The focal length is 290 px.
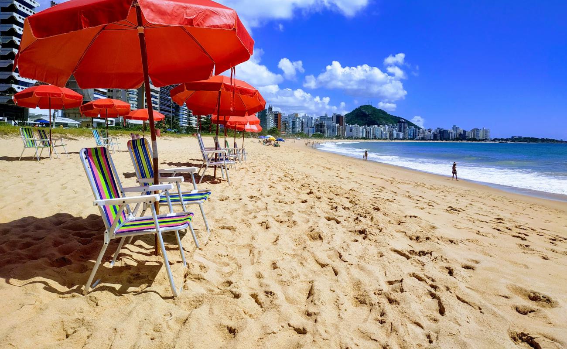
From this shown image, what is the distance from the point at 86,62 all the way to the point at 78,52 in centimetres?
24

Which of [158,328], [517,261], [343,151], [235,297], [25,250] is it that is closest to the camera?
[158,328]

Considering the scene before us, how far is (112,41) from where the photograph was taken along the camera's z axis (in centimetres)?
307

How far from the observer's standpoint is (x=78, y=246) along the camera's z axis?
8.86 feet

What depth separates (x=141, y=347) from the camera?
5.28ft

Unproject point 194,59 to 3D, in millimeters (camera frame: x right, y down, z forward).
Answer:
(-1027, -1324, 3365)

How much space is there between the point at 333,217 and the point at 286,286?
1.87 metres

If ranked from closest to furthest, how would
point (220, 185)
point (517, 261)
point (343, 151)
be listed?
point (517, 261) < point (220, 185) < point (343, 151)

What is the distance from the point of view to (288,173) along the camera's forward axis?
8.23 meters

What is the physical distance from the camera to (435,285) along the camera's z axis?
2398 millimetres

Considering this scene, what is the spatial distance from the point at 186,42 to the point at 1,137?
18034 millimetres

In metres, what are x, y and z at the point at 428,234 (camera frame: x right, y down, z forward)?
(1.80, 0.74, 3.63)

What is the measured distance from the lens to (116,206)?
97.0 inches

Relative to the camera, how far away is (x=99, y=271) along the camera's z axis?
233 centimetres

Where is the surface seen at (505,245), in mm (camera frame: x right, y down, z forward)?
(2659, 853, 3496)

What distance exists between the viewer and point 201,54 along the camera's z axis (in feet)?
10.9

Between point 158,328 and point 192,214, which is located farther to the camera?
point 192,214

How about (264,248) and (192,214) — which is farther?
(264,248)

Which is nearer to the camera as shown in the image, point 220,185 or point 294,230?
point 294,230

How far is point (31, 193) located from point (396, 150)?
50240mm

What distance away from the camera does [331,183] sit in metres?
7.16

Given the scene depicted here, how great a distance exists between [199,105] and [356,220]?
5.83 metres

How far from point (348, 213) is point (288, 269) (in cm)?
200
